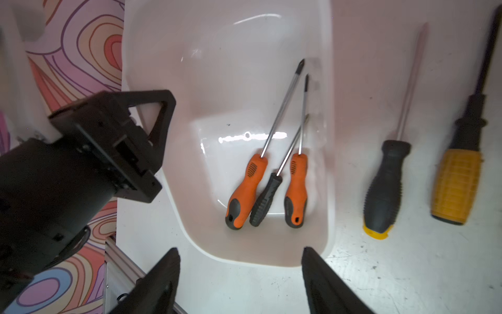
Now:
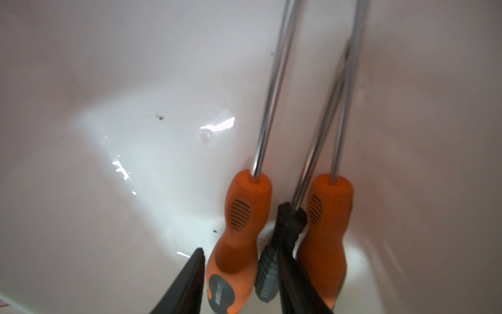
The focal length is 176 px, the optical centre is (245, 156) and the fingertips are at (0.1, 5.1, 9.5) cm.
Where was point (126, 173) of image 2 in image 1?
[204, 150]
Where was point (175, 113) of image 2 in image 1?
[235, 123]
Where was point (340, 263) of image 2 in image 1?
[304, 193]
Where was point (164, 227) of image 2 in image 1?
[213, 185]
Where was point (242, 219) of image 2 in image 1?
[253, 171]
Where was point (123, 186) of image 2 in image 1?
[201, 156]
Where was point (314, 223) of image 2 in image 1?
[293, 173]
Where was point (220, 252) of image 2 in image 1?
[239, 188]
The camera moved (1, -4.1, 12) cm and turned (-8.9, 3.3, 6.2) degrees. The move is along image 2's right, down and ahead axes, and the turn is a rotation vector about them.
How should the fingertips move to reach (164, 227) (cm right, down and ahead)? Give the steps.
In image 1: (213, 185)
Lens distortion: small
Without the rotation = (213, 185) rotated by (8.9, -3.3, -6.2) degrees = (205, 161)
Parallax in y = 161 - 227 = -66 px
Pixels from centre = 161 - 156 = 5 px
Depth = (focal length * move down - pixels from centre * move ahead) / parallax = (176 * (-4.1) - 5 * 12) / (-66) = (-721.6 - 60) / (-66) = -781.6 / (-66) = 11.8 cm
Right of the camera ≈ -5.4 cm
Down from the camera ≈ 4.4 cm
From the fingertips = (right, down, depth) - fingertips = (-5.4, 4.4, 11.8) - (0.1, 5.1, 9.5) = (-5.5, -0.7, 2.3) cm
If I closed now, would that point be between the fingertips? no
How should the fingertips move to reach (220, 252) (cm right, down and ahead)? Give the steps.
In image 1: (239, 188)
Lens distortion: small
Without the rotation = (239, 188) rotated by (8.9, -3.3, -6.2) degrees = (231, 161)
Parallax in y = 161 - 252 = -91 px
Pixels from centre = 161 - 156 = 5 px
Depth = (focal length * move down - pixels from centre * move ahead) / parallax = (176 * (-4.1) - 5 * 12) / (-91) = (-721.6 - 60) / (-91) = -781.6 / (-91) = 8.6 cm
Right of the camera ≈ -1.2 cm
Down from the camera ≈ 4.3 cm
From the fingertips = (right, down, depth) - fingertips = (-1.2, 4.3, 8.6) - (0.1, 5.1, 9.5) = (-1.3, -0.8, -0.9) cm
If I closed now, would that point be between the fingertips? maybe
